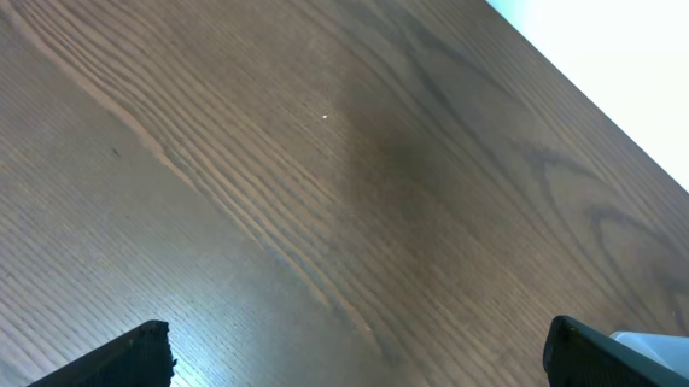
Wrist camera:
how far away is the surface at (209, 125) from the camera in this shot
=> ~0.356 m
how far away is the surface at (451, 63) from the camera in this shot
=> ~0.406 m
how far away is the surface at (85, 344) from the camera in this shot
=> ~0.312 m
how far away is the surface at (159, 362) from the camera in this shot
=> ~0.091 m
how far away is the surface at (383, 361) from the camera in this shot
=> ~0.347 m
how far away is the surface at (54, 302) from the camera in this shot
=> ~0.313 m
